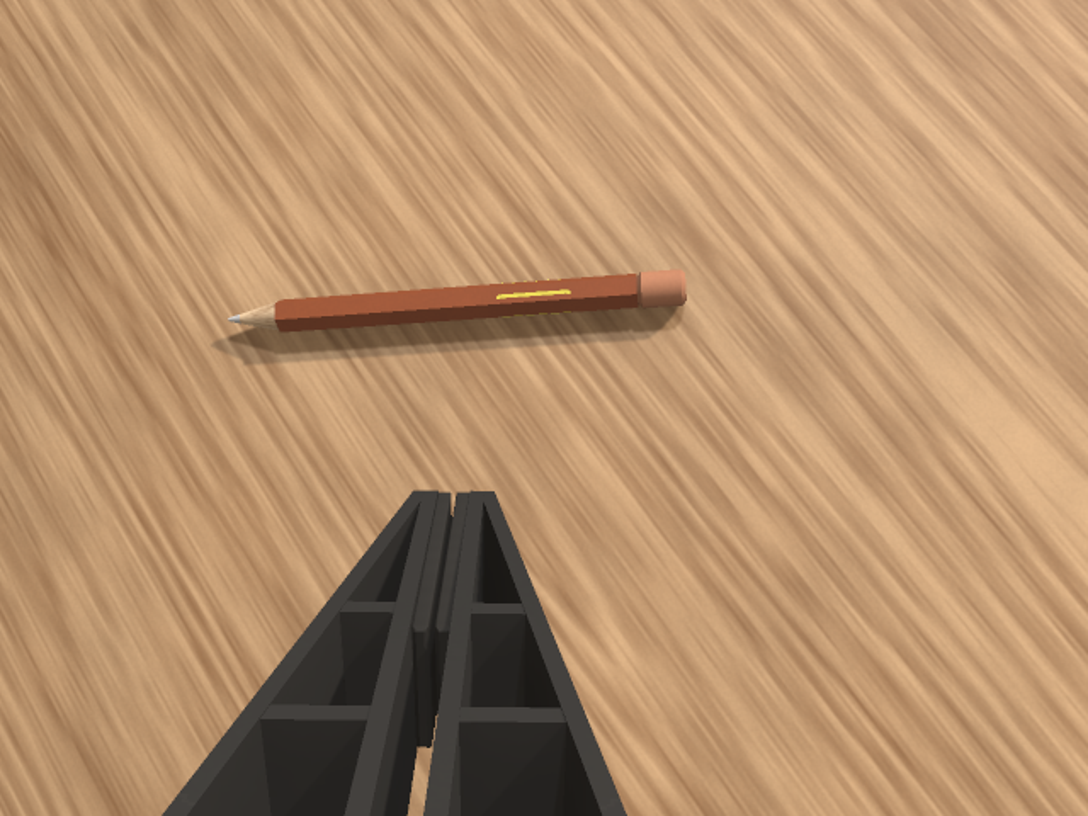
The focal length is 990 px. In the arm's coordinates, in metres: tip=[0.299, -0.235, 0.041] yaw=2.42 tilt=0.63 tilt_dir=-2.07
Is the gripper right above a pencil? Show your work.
Pencil: pixel (471, 301)
Spot straight below the gripper: (549, 575)
Offset right in the picture ~ -0.018 m
Offset up in the picture ~ 0.063 m
Picture right, in the arm's axes = (cos(yaw), sin(yaw)) = (cos(2.42), sin(2.42)) = (-0.751, 0.661)
Picture up, in the arm's axes = (-sin(yaw), cos(yaw)) = (-0.661, -0.751)
Move = offset right * picture right + offset up * picture up = -0.018 * (-0.751, 0.661) + 0.063 * (-0.661, -0.751) = (-0.028, -0.059) m
Goal = tip + move = (0.299, -0.235) + (-0.028, -0.059) = (0.271, -0.294) m
Length of the move = sqrt((-0.028)**2 + (-0.059)**2) = 0.065 m
Lined up (within 0.02 m)? 0.065 >= 0.02, so no
